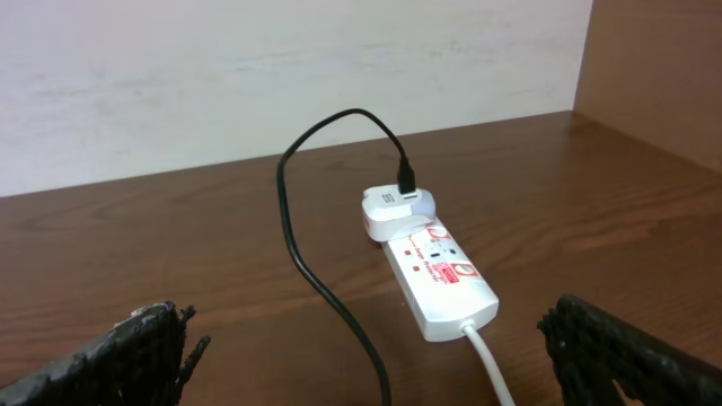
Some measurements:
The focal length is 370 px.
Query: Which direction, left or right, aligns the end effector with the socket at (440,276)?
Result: right
